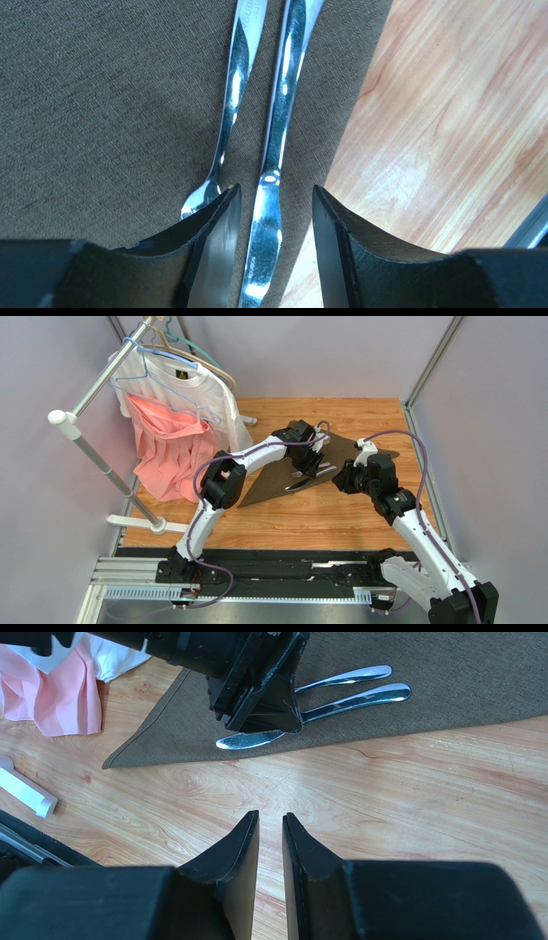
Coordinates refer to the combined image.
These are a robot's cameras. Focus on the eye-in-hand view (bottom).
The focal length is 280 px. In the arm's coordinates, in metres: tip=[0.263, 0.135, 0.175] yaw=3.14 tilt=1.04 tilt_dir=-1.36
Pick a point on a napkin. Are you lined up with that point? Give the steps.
Napkin: at (450, 671)
Spot straight below the gripper: (323, 816)
Gap right in the image ≈ 0.129 m
Gap up in the image ≈ 0.138 m
Image right, in the arm's axes = (cos(yaw), sin(yaw)) = (cos(3.14), sin(3.14)) = (-1.000, 0.002)
Image up, in the arm's axes = (-sin(yaw), cos(yaw)) = (-0.002, -1.000)
Move = gap right × image right + gap up × image up = 0.129 × (-1.000, 0.002) + 0.138 × (-0.002, -1.000) = (-0.129, -0.138) m
Target = tip + move = (0.263, 0.135) + (-0.129, -0.138) = (0.134, -0.003) m
Length of the move = √((-0.129)² + (-0.138)²) = 0.189 m
Lined up (within 0.02 m)? 0.189 ≥ 0.02, so no
